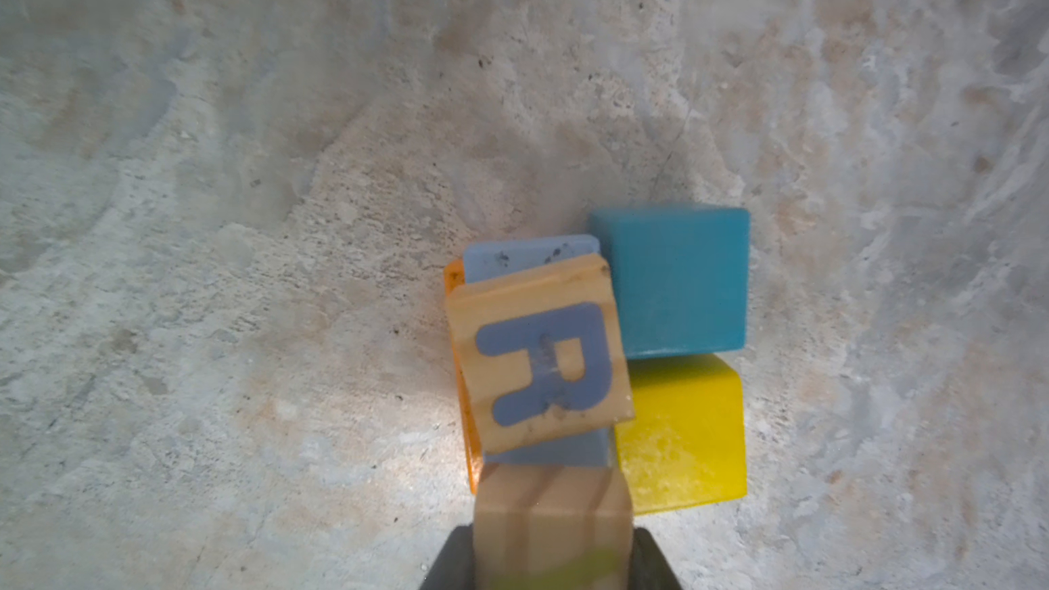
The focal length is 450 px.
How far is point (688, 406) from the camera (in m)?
0.102
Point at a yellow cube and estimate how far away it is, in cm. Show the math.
Position in the image: (683, 440)
Edges: (616, 439), (743, 428)
Size in the image = √((743 - 616)² + (439 - 428)²) = 127 px
Physical size ≈ 2.9 cm
Depth = focal length · physical size / size in the image = 450 · 2.9 / 127 = 10.3 cm
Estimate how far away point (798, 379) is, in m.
0.136
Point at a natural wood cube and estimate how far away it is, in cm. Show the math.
Position in the image: (552, 516)
Edges: (475, 556), (628, 562)
Size in the image = √((628 - 475)² + (562 - 556)²) = 153 px
Physical size ≈ 2.8 cm
Depth = focal length · physical size / size in the image = 450 · 2.8 / 153 = 8.2 cm
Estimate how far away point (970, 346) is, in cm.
13.7
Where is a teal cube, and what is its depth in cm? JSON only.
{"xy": [674, 251], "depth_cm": 9.5}
